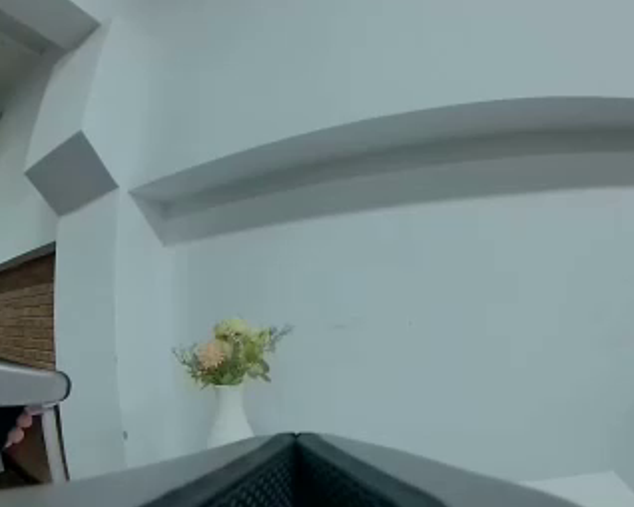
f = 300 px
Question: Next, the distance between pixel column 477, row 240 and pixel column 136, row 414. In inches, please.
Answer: about 40.4 inches

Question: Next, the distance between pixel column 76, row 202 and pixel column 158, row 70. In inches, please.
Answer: about 20.6 inches

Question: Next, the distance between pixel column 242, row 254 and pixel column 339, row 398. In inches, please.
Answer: about 18.4 inches

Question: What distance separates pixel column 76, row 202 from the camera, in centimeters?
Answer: about 85.8 centimeters

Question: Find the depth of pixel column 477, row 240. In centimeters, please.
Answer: about 65.4 centimeters

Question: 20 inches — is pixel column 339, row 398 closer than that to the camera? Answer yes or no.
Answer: no

